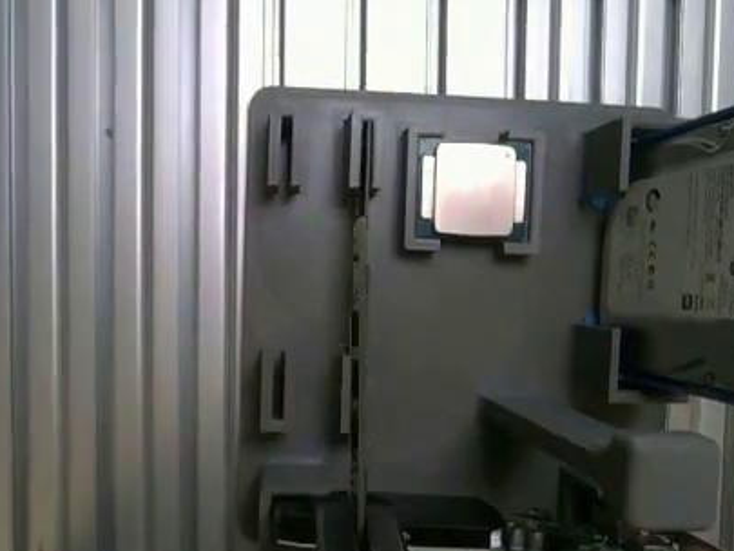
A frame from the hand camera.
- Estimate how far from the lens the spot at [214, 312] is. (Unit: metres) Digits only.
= 0.338
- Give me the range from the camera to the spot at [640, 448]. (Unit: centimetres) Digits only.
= 21.8
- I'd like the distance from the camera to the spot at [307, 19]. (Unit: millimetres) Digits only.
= 351
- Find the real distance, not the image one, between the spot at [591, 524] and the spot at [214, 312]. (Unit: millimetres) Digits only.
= 196
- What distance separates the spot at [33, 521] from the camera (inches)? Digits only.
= 12.6
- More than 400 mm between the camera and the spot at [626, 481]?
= No.
